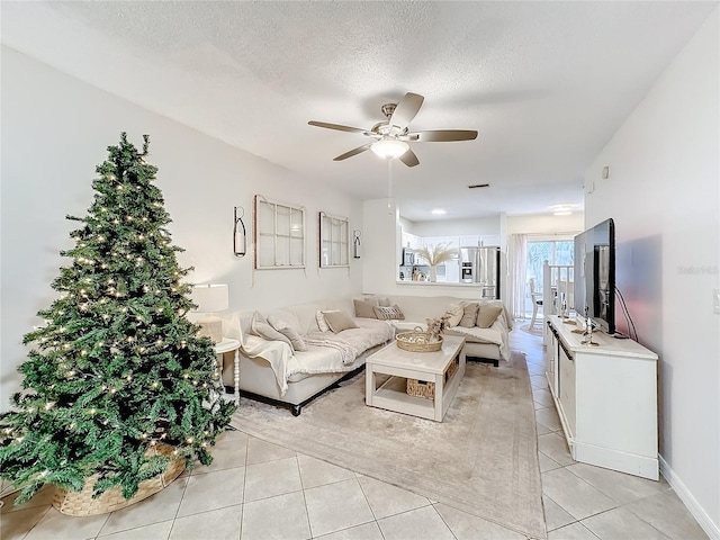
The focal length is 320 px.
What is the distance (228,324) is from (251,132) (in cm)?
179

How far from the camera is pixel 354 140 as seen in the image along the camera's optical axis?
309 centimetres

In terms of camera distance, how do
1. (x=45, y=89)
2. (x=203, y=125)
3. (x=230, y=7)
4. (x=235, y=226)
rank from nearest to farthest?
(x=230, y=7), (x=45, y=89), (x=203, y=125), (x=235, y=226)

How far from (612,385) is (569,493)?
69 cm

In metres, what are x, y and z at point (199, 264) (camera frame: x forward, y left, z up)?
(3.01, 1.49, 0.05)

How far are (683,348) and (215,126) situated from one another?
364 centimetres

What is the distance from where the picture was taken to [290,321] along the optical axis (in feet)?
12.3

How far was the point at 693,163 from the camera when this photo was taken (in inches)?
67.8

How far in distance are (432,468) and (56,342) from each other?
7.33ft

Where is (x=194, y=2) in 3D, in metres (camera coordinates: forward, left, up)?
(1.51, 0.77, 1.24)

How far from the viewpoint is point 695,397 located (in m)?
1.68

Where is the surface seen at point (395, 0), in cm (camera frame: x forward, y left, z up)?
(149, -16, 123)

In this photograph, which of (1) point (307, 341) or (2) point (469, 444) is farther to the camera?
(1) point (307, 341)

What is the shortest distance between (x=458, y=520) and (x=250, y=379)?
2116mm

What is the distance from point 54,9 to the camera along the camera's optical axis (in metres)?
1.56

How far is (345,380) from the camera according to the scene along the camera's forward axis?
365cm

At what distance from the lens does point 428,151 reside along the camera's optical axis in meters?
3.42

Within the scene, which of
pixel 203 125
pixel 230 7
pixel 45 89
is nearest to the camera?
pixel 230 7

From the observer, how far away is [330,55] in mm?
1864

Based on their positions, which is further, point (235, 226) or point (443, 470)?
point (235, 226)

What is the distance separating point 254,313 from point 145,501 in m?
1.81

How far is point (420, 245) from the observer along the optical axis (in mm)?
8766

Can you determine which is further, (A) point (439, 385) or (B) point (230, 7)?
(A) point (439, 385)
